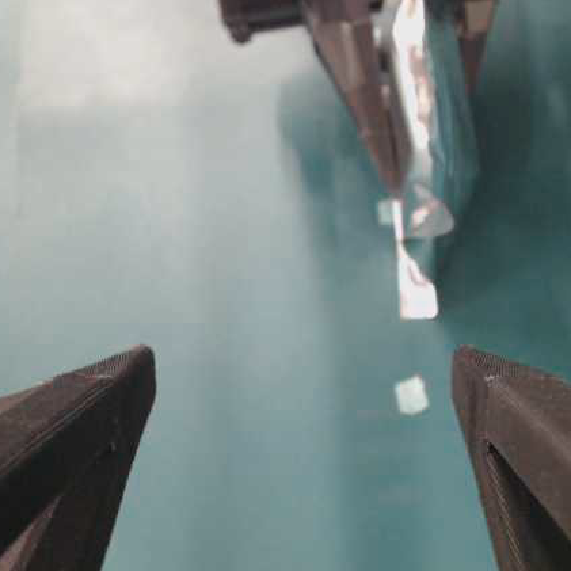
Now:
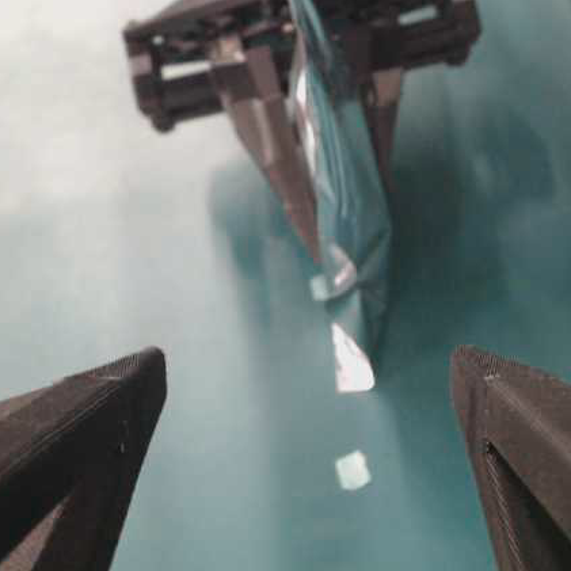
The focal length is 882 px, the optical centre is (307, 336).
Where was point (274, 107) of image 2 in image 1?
[362, 31]
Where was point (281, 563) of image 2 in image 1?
[339, 479]
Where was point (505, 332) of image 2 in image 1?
[567, 271]
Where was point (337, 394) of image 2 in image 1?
[400, 319]
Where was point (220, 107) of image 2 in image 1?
[300, 23]
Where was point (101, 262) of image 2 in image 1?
[169, 170]
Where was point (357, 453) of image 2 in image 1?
[417, 378]
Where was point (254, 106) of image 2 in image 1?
[342, 30]
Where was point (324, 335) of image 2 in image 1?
[389, 260]
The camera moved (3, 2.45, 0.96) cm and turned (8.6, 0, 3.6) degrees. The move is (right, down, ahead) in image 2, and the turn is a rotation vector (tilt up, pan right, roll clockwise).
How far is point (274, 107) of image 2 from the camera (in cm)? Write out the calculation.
In image 1: (362, 31)
Lens distortion: small
Without the rotation = (362, 31) rotated by (-8.6, 0, -3.6) degrees = (345, 170)
Parallax in x = 345 - 274 = 71 px
Pixels from centre = 345 - 307 = 38 px
Depth = (focal length × move right - pixels from centre × move ahead) / parallax = (882 × 3 - 38 × 0.96) / 71 = (2646 - 36.48) / 71 = 2609.52 / 71 = 36.8 cm
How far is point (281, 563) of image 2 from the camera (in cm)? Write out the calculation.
In image 1: (339, 479)
Lens distortion: small
Without the rotation = (339, 479) rotated by (-8.6, 0, -3.6) degrees = (354, 617)
Parallax in x = 354 - 281 = 73 px
Pixels from centre = 354 - 307 = 47 px
Depth = (focal length × move right - pixels from centre × move ahead) / parallax = (882 × 3 - 47 × 0.96) / 73 = (2646 - 45.12) / 73 = 2600.88 / 73 = 35.6 cm
